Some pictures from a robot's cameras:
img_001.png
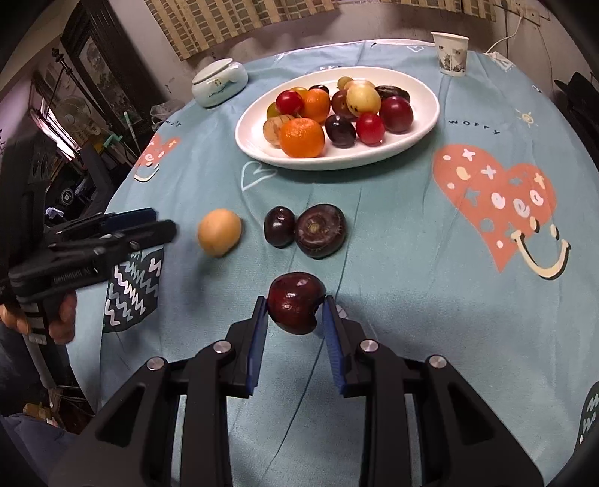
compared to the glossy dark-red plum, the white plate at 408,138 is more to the right in this shot.
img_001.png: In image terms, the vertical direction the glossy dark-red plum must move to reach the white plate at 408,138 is up.
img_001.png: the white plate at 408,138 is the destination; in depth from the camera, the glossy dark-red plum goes farther
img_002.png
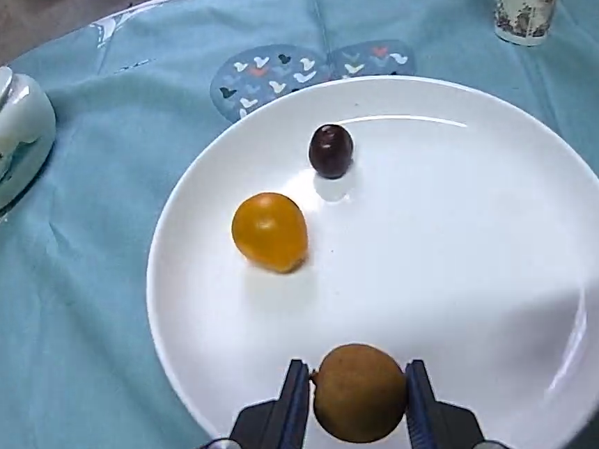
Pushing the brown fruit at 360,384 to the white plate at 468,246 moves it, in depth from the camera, farther
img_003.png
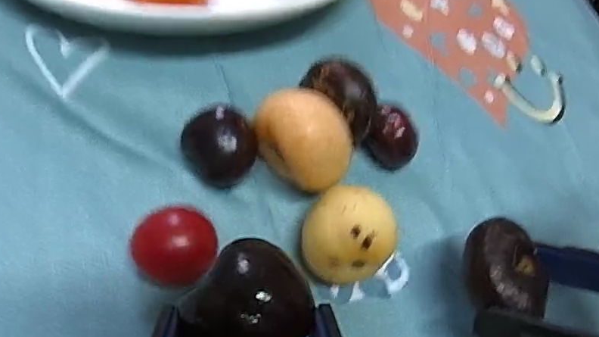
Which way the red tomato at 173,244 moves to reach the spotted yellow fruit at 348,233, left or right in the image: right.
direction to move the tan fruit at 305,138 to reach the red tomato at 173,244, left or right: left
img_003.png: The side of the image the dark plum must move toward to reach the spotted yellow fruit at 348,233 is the right.
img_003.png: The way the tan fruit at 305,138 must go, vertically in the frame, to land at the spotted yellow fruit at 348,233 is down.
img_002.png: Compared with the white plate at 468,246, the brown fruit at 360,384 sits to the left in the photo.
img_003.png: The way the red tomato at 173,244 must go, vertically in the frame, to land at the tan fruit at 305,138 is up.
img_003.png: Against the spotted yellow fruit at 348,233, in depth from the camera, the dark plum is closer.
